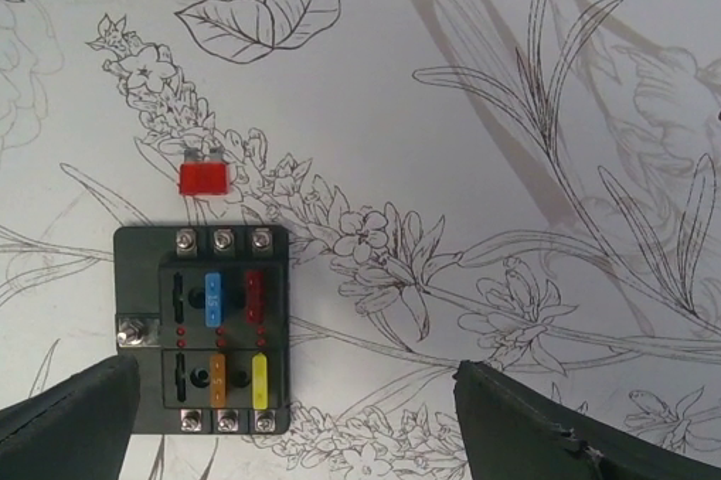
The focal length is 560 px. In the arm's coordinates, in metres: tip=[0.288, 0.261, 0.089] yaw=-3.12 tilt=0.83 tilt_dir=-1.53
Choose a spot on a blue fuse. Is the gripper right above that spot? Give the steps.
Blue fuse: at (213, 278)
Going straight down, the gripper lands at: (296, 341)
Error right in the picture ≈ -0.028 m
Error up in the picture ≈ 0.026 m
Picture right, in the arm's axes = (cos(yaw), sin(yaw)) = (cos(-3.12), sin(-3.12)) = (-1.000, -0.022)
Picture up, in the arm's axes = (-sin(yaw), cos(yaw)) = (0.022, -1.000)
Move = error right · picture right + error up · picture up = -0.028 · (-1.000, -0.022) + 0.026 · (0.022, -1.000) = (0.029, -0.025) m
Goal = tip + move = (0.288, 0.261) + (0.029, -0.025) = (0.317, 0.236) m
Distance to move = √(0.029² + (-0.025)²) = 0.038 m
Lined up (within 0.02 m)? 0.038 ≥ 0.02, so no
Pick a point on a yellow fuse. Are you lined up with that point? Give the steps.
Yellow fuse: at (261, 367)
Going straight down, the gripper lands at: (296, 341)
Error right in the picture ≈ -0.012 m
Error up in the picture ≈ -0.007 m
Picture right, in the arm's axes = (cos(yaw), sin(yaw)) = (cos(-3.12), sin(-3.12)) = (-1.000, -0.022)
Picture up, in the arm's axes = (-sin(yaw), cos(yaw)) = (0.022, -1.000)
Move = error right · picture right + error up · picture up = -0.012 · (-1.000, -0.022) + (-0.007) · (0.022, -1.000) = (0.012, 0.007) m
Goal = tip + move = (0.288, 0.261) + (0.012, 0.007) = (0.300, 0.268) m
Distance to move = √(0.012² + 0.007²) = 0.014 m
Lined up (within 0.02 m)? 0.014 < 0.02, so yes
